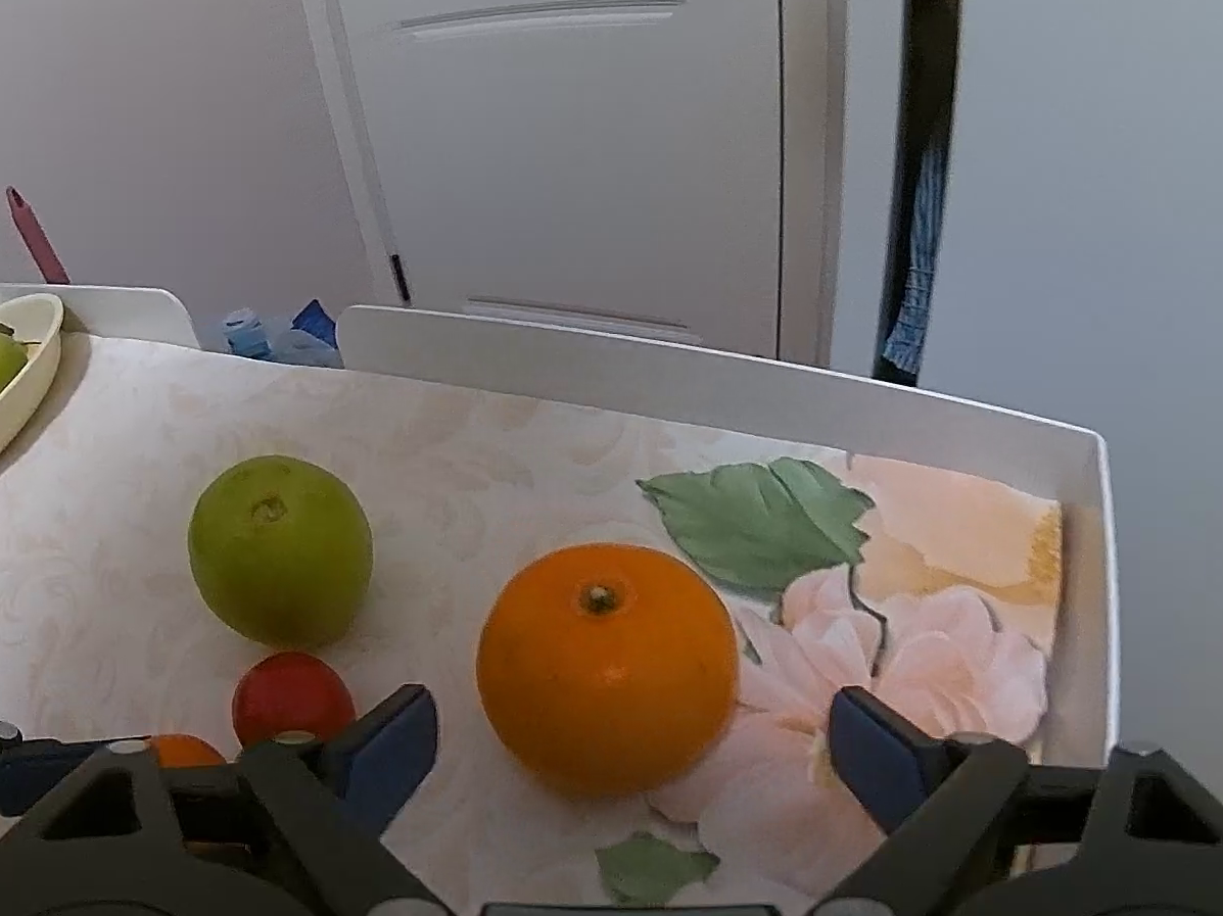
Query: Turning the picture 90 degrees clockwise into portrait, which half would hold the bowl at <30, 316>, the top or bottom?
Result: top
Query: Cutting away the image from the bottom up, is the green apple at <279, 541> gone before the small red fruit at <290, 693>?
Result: no
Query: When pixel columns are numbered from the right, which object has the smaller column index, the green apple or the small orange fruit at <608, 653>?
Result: the small orange fruit
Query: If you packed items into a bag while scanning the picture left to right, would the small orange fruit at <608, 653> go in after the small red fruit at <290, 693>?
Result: yes
